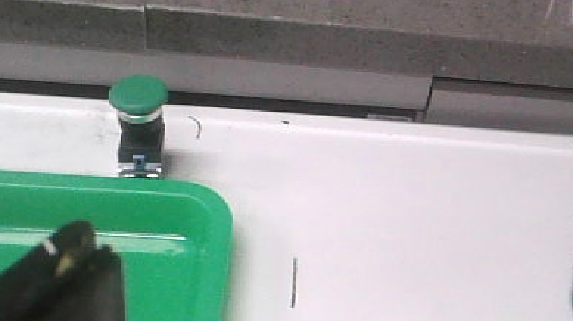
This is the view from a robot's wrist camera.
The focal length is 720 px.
Would a ruler show the green button as wider than 0.9 inches? Answer yes or no.
yes

